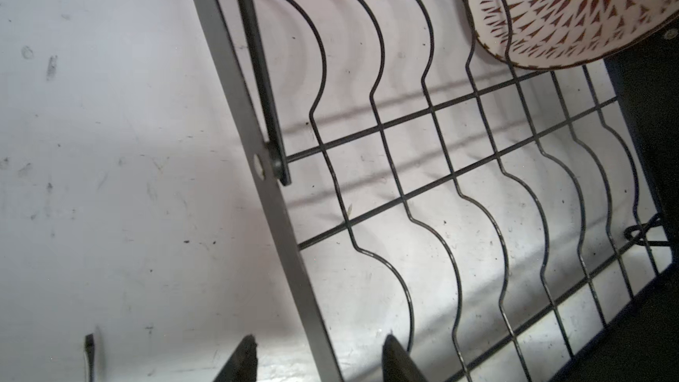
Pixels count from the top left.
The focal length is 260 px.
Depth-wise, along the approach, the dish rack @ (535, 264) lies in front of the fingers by 7.4 centimetres.
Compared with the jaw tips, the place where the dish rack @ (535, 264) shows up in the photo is higher.
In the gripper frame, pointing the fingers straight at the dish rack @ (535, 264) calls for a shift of 14.6 centimetres right and 2.7 centimetres down.
